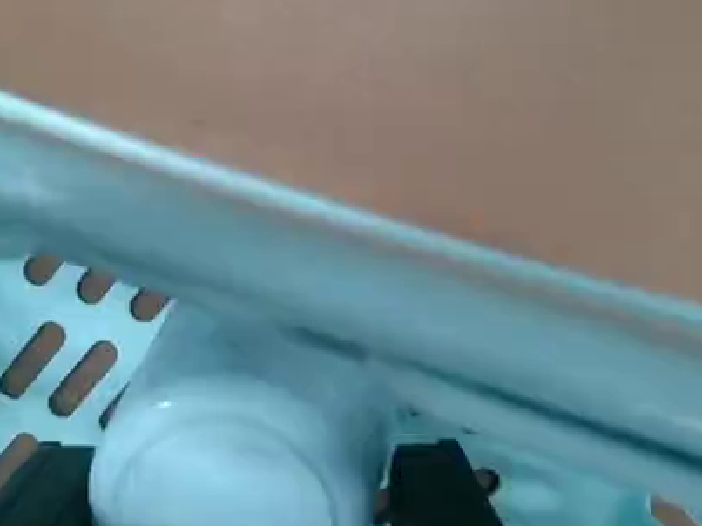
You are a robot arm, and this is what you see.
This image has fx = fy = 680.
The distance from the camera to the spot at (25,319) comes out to 8.3 in.
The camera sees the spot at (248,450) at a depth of 4.4 in.
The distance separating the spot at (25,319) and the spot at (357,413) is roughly 5.4 in.
